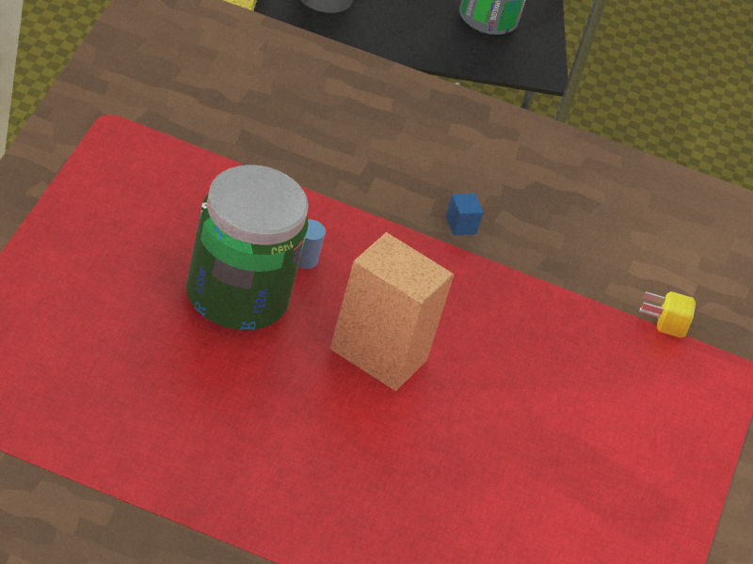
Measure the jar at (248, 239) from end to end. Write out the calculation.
Physical size ~ 12.4 cm
Endpoints: (227, 326), (267, 166)
Size in pixels = sqrt((267 - 227)**2 + (326 - 166)**2) = 165 px
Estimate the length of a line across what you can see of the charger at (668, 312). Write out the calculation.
Physical size ~ 4.1 cm
Endpoints: (642, 305), (692, 319)
Size in pixels = sqrt((692 - 642)**2 + (319 - 305)**2) = 52 px
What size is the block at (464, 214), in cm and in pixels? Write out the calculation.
Physical size ~ 3.3 cm
Endpoints: (464, 194), (464, 234)
Size in pixels = 234 - 194 = 40 px
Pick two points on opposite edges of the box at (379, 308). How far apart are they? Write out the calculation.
Physical size ~ 7.3 cm
Endpoints: (344, 297), (436, 326)
Size in pixels = sqrt((436 - 344)**2 + (326 - 297)**2) = 96 px
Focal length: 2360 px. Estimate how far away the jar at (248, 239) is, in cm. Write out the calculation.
Depth = focal length * physical size / size in pixels = 2360 * 12.4 / 165 = 177.4 cm
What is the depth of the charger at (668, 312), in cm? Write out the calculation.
Depth = focal length * physical size / size in pixels = 2360 * 4.1 / 52 = 186.1 cm
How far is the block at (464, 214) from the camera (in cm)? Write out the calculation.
Depth = focal length * physical size / size in pixels = 2360 * 3.3 / 40 = 194.7 cm
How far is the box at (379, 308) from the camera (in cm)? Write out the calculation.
Depth = focal length * physical size / size in pixels = 2360 * 7.3 / 96 = 179.5 cm
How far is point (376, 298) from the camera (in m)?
1.74
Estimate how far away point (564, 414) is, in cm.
179.6
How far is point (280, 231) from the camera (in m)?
1.72
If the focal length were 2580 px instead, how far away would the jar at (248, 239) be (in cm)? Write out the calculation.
Depth = focal length * physical size / size in pixels = 2580 * 12.4 / 165 = 193.9 cm
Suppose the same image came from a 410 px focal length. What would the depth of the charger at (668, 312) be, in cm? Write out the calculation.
Depth = focal length * physical size / size in pixels = 410 * 4.1 / 52 = 32.3 cm
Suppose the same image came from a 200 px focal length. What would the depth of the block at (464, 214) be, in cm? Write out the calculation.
Depth = focal length * physical size / size in pixels = 200 * 3.3 / 40 = 16.5 cm
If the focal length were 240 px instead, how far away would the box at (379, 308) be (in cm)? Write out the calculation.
Depth = focal length * physical size / size in pixels = 240 * 7.3 / 96 = 18.2 cm
